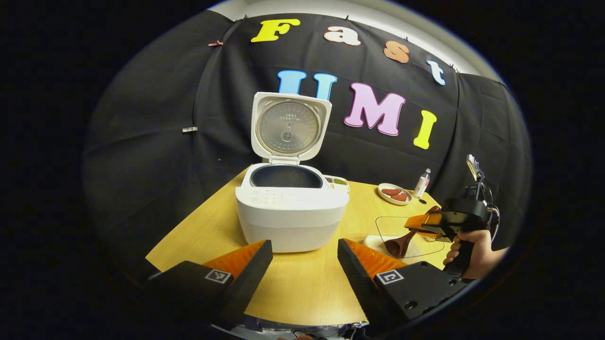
Depth comparison of the little bottle at pixel (x=421, y=182) and the rice cooker at pixel (x=290, y=212): the farther is the little bottle.
Measured in 3D, the distance from the small plate at pixel (x=394, y=194) to the rice cooker at pixel (x=290, y=212) is 26 inches.
The straight-line distance between pixel (x=264, y=92) and the little bottle at pixel (x=421, y=182) is 35 inches.
Along the camera's viewing axis, pixel (x=261, y=207) is 9 inches out.
